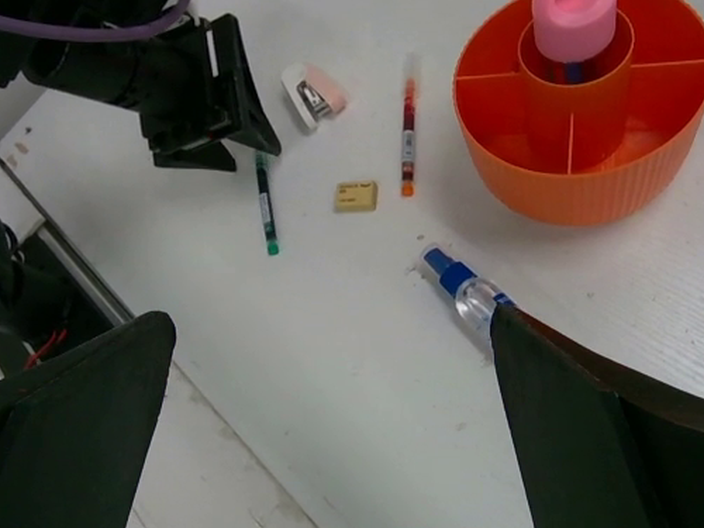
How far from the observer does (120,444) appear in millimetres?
117

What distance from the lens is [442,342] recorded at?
0.397 m

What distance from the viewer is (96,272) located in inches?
21.24

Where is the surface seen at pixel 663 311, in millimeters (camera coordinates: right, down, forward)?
(200, 31, 355)

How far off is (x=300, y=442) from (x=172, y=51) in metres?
0.296

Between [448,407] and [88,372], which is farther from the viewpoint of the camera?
[448,407]

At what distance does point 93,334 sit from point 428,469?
32.6 centimetres

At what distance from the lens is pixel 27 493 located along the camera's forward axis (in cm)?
8.4

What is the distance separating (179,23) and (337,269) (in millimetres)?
220

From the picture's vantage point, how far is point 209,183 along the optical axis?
1.733 feet

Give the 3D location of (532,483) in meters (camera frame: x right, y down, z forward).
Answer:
(0.038, 0.047, 0.119)

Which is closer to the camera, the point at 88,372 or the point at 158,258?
the point at 88,372

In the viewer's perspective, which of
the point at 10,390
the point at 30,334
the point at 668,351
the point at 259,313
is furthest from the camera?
the point at 30,334

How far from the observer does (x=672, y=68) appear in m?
0.314

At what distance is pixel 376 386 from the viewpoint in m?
0.402

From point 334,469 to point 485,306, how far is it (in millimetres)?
154

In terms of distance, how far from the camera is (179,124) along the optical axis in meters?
0.421

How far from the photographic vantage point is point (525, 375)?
0.122m

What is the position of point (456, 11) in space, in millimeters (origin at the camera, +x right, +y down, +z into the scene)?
(96, -230, 500)

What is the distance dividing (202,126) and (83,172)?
25.3cm

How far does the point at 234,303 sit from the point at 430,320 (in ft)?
0.553

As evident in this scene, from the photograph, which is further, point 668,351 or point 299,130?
point 299,130

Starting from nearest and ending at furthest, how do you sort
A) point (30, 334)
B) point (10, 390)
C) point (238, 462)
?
1. point (10, 390)
2. point (238, 462)
3. point (30, 334)
